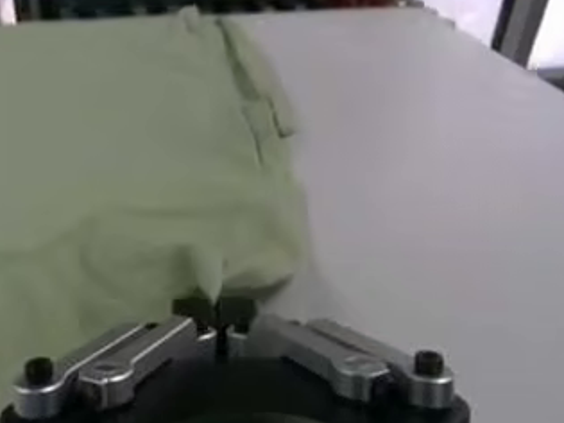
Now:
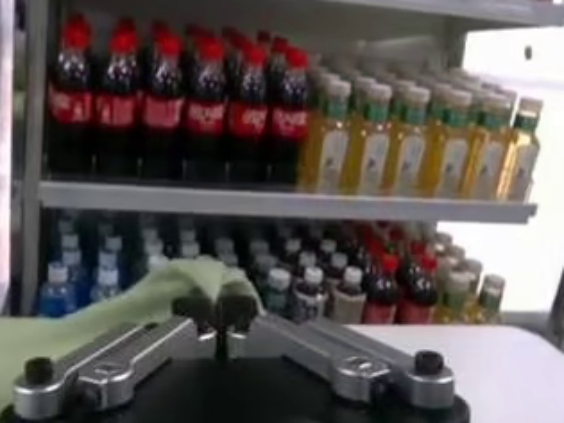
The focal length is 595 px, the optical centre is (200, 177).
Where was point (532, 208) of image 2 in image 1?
out of view
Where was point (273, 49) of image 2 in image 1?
out of view
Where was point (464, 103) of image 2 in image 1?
out of view
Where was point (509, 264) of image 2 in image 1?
[477, 24]
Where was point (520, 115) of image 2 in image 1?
out of view
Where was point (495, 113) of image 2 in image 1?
out of view
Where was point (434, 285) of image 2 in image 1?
hidden
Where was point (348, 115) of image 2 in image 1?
out of view
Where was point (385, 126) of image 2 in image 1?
out of view
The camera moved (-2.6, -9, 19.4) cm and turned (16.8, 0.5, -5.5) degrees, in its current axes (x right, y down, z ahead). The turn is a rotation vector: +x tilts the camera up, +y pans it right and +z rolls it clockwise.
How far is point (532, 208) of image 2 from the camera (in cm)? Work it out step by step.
Same point in image 1: out of view, so can't triangulate
Depth by eye ≈ 108.0 cm
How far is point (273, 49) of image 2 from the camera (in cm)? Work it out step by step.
Same point in image 1: out of view, so can't triangulate
Depth by eye ≈ 106.0 cm
